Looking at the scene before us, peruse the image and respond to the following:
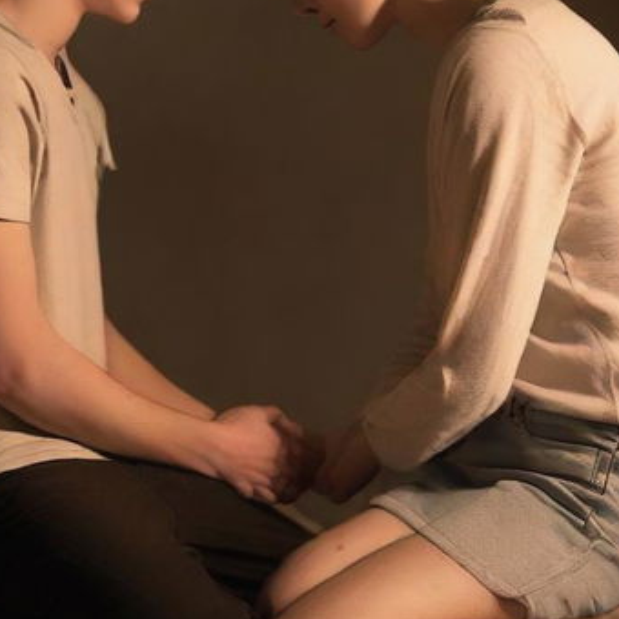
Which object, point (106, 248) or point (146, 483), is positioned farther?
point (106, 248)

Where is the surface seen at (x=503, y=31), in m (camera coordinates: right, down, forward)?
(0.18, -0.26, 1.51)

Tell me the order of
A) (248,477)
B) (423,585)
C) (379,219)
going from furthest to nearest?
1. (379,219)
2. (248,477)
3. (423,585)

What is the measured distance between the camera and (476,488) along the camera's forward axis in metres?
1.58

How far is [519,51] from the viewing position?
1.50 meters

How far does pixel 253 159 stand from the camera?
2785 millimetres

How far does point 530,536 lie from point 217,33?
4.99 feet

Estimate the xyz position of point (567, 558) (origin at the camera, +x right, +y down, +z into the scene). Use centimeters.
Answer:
(24, 23, 152)

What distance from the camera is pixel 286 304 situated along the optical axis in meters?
2.78

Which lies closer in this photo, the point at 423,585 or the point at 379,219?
the point at 423,585

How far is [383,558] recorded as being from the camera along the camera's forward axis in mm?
1494

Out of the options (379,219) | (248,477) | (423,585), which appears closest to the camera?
(423,585)

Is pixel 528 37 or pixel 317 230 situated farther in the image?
pixel 317 230

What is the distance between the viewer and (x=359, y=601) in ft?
4.72

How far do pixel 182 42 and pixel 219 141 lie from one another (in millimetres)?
194

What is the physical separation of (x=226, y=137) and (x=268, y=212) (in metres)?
0.16

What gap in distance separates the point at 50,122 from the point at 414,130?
107cm

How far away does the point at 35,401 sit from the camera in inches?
62.0

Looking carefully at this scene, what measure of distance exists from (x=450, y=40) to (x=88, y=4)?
422 millimetres

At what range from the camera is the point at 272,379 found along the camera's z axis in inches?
111

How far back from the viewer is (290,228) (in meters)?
2.76

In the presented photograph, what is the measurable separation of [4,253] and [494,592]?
0.57 m

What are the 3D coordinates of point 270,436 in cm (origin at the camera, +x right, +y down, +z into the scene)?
(-4, 14, 175)
